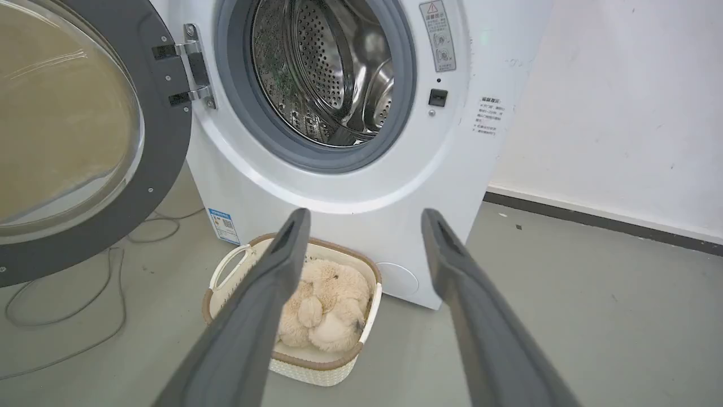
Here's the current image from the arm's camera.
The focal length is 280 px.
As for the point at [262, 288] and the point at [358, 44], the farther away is the point at [358, 44].
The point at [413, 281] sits 23 inches from the camera.
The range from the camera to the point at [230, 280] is 22 inches.
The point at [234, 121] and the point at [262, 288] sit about 21 inches from each other.
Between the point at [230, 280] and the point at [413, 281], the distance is 15 inches.
